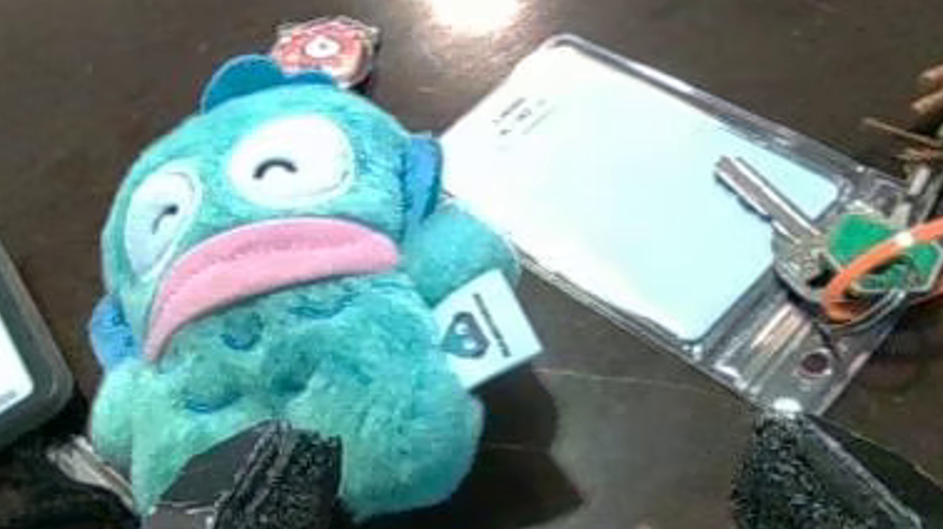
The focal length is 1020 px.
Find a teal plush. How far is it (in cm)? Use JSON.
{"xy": [288, 298], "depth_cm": 17.5}
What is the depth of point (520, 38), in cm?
26.6
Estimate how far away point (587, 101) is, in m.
0.25
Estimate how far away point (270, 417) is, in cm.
17.2
